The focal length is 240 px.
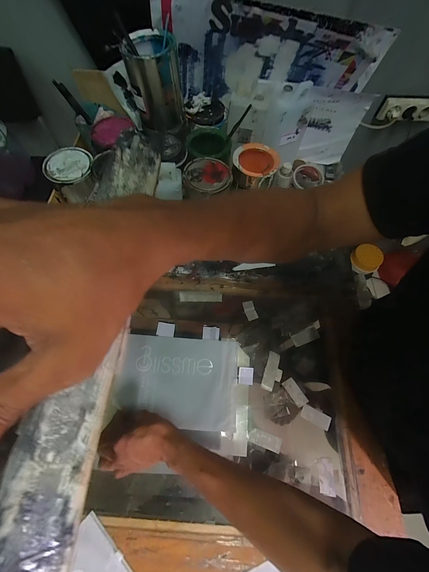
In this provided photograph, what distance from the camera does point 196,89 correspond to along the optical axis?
0.608m

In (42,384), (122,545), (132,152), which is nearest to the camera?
(42,384)

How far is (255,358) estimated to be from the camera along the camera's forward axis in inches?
20.12

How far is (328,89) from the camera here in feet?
1.884

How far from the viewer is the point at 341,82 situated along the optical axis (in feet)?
1.831

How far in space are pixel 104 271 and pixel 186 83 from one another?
699mm

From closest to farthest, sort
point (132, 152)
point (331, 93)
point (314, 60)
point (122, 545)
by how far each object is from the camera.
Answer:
point (132, 152) → point (122, 545) → point (314, 60) → point (331, 93)

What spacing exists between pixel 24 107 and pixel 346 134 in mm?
953

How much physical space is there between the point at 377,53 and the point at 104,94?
2.131 ft

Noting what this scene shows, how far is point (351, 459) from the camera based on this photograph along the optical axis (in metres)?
0.440

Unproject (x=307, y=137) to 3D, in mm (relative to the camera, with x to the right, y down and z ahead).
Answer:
(268, -430, 688)

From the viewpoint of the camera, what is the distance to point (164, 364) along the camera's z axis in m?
0.499

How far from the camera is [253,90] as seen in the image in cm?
55.3

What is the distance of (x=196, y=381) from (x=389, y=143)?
0.963 m

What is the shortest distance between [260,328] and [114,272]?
466 mm

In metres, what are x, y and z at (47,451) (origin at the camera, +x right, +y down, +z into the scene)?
(-0.081, 0.080, 0.115)

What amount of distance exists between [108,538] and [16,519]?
427 mm

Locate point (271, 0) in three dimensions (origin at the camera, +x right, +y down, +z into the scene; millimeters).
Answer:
(102, -511, 427)

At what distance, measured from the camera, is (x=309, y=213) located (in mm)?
261

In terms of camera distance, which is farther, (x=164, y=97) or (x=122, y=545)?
(x=164, y=97)

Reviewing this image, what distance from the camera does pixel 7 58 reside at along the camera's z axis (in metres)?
0.623

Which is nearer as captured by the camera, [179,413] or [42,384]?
[42,384]

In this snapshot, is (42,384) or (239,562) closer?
(42,384)
